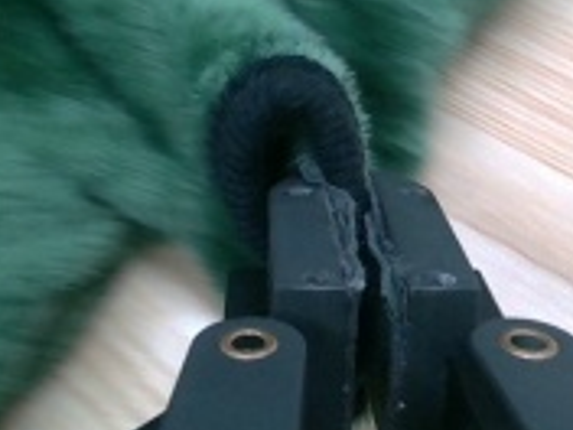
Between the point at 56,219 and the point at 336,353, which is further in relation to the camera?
the point at 56,219

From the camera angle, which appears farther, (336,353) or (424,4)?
(424,4)

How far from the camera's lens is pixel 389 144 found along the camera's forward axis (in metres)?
0.131

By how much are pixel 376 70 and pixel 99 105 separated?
56mm

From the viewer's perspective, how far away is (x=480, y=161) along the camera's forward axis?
0.437ft

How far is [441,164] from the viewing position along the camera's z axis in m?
0.134

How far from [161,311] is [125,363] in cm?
1.1

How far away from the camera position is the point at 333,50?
0.142 metres

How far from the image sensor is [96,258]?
5.06 inches

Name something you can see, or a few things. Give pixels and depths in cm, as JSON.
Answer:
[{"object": "black ribbed cuff", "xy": [288, 115], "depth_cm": 10.4}]

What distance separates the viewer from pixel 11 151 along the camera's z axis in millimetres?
135

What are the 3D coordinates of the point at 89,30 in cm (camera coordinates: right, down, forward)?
(-4.0, -3.7, 14.2)

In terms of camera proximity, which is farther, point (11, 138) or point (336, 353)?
point (11, 138)

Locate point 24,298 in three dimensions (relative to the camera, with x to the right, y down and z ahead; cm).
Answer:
(-4.4, 1.4, 11.8)

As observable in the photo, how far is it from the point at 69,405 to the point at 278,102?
0.193 ft

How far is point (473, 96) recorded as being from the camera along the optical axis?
13.8 cm

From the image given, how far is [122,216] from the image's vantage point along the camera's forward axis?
0.442ft

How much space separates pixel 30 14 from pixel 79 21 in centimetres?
1.6
